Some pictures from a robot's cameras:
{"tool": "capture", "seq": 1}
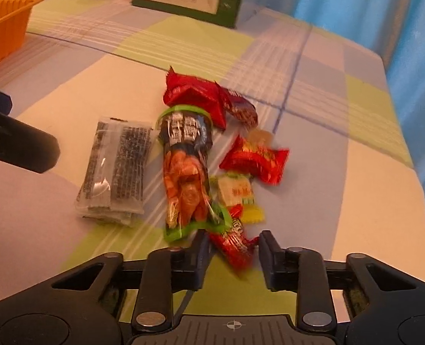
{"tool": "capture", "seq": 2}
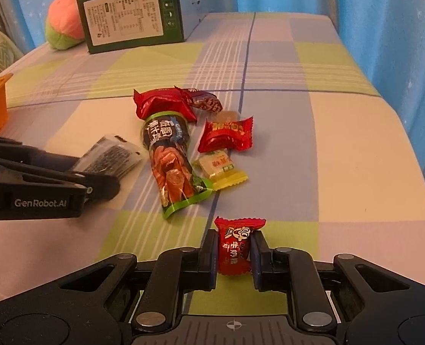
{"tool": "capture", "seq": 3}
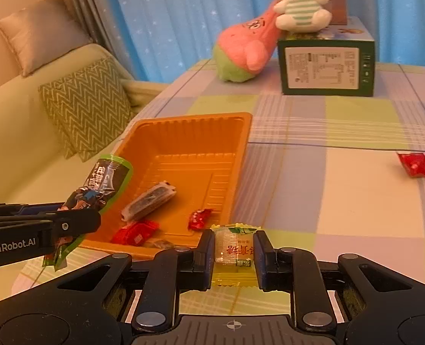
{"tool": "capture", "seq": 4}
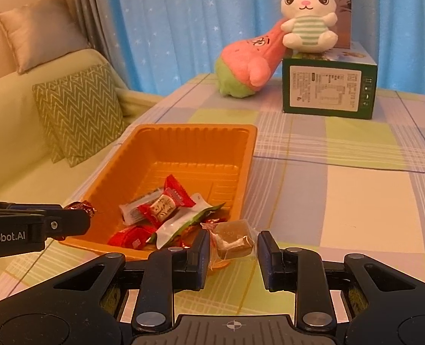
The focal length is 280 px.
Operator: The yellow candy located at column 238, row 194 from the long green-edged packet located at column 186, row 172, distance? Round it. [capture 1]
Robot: The yellow candy located at column 238, row 194 and the long green-edged packet located at column 186, row 172 sit about 4 centimetres from each other.
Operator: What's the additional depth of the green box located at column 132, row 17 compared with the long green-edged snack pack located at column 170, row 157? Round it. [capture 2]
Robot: The green box located at column 132, row 17 is farther from the camera than the long green-edged snack pack located at column 170, row 157 by 23 centimetres.
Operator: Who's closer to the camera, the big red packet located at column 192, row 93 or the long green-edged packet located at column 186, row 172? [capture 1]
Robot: Between the big red packet located at column 192, row 93 and the long green-edged packet located at column 186, row 172, the lens is nearest to the long green-edged packet.
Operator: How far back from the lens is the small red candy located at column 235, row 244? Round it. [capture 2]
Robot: The small red candy located at column 235, row 244 is at a depth of 13 centimetres.
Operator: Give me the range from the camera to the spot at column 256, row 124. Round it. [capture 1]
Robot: The distance from the camera to the spot at column 256, row 124 is 25 centimetres.
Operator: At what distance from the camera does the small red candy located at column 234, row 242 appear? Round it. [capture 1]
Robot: The depth of the small red candy located at column 234, row 242 is 16 centimetres.
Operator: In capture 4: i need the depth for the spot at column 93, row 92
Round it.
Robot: The depth at the spot at column 93, row 92 is 121 centimetres.
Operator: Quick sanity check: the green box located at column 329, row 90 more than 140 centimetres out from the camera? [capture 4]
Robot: no
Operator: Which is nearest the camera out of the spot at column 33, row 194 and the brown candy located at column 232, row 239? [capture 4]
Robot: Between the spot at column 33, row 194 and the brown candy located at column 232, row 239, the one closer to the camera is the brown candy located at column 232, row 239.
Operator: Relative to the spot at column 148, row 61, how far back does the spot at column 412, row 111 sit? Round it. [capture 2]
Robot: Seen from the camera, the spot at column 412, row 111 lies further off than the spot at column 148, row 61 by about 20 centimetres.
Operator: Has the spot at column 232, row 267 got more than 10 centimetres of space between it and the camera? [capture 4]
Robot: yes
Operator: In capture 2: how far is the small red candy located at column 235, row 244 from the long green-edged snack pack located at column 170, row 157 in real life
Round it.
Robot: The Euclidean distance from the long green-edged snack pack located at column 170, row 157 to the small red candy located at column 235, row 244 measures 10 centimetres.
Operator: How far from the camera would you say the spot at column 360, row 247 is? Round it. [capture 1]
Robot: Seen from the camera, the spot at column 360, row 247 lies at a depth of 19 centimetres.
